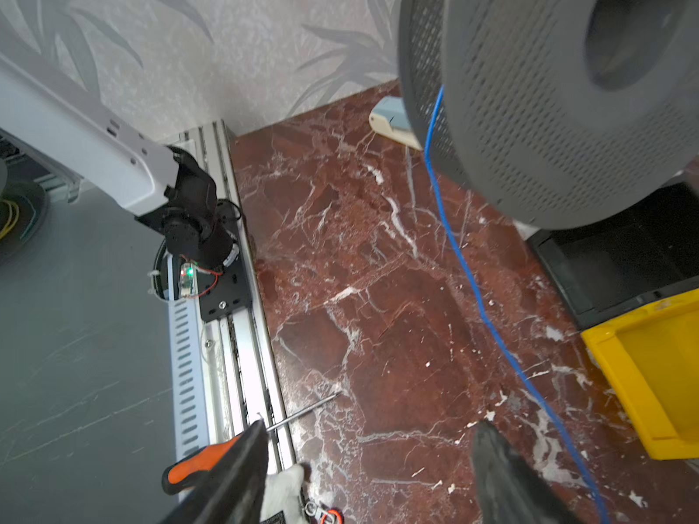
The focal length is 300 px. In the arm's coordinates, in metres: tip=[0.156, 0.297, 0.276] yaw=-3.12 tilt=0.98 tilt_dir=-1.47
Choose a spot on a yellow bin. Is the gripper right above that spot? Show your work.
Yellow bin: at (697, 357)
Spot straight below the gripper: (393, 438)
Error right in the picture ≈ 0.347 m
Error up in the picture ≈ 0.072 m
Picture right, in the arm's axes = (cos(yaw), sin(yaw)) = (cos(-3.12), sin(-3.12)) = (-1.000, -0.022)
Picture up, in the arm's axes = (-sin(yaw), cos(yaw)) = (0.022, -1.000)
Move = error right × picture right + error up × picture up = 0.347 × (-1.000, -0.022) + 0.072 × (0.022, -1.000) = (-0.345, -0.080) m
Target = tip + move = (0.156, 0.297) + (-0.345, -0.080) = (-0.189, 0.217) m
Distance to move = √((-0.345)² + (-0.080)²) = 0.354 m
Lined up (within 0.02 m)? 0.354 ≥ 0.02, so no
